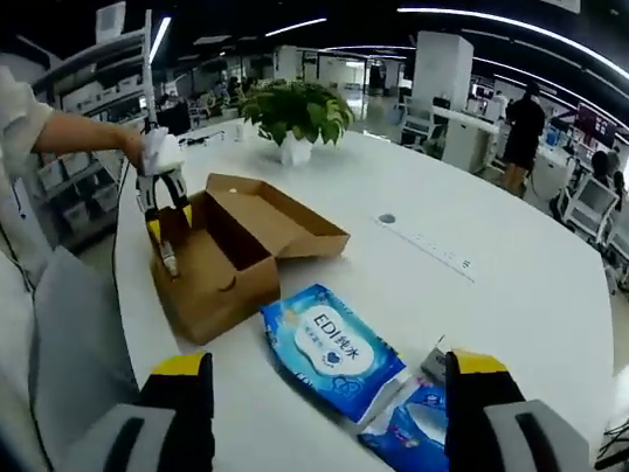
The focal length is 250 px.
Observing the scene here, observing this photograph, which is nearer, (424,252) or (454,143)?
(424,252)

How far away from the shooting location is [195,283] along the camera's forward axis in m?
0.408

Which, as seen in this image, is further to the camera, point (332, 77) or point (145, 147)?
point (332, 77)

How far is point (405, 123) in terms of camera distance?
3.054 meters

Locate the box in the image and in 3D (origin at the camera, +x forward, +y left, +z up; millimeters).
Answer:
(228, 265), at (445, 163, -55)

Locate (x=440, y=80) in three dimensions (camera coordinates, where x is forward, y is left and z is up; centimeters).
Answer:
(399.7, -261.9, 341.3)

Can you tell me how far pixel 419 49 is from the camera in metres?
3.948

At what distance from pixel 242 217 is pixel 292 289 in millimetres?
155

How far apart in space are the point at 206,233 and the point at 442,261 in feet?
1.691

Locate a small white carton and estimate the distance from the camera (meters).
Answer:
(435,363), 0.248 meters

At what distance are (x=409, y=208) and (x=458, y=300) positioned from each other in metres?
0.304

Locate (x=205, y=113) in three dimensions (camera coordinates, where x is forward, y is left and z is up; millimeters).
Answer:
(4940, 2625, 2925)

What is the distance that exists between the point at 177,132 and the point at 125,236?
2.443m

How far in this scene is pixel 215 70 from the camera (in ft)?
16.633

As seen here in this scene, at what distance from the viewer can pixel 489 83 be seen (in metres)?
4.106

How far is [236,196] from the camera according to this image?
542 millimetres

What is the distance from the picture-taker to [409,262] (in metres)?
0.448

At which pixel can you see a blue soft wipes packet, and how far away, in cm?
(332, 348), 27.6 cm

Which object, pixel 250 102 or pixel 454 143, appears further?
pixel 454 143

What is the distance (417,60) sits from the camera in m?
4.112

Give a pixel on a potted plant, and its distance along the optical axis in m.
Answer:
(298,112), 0.703 m
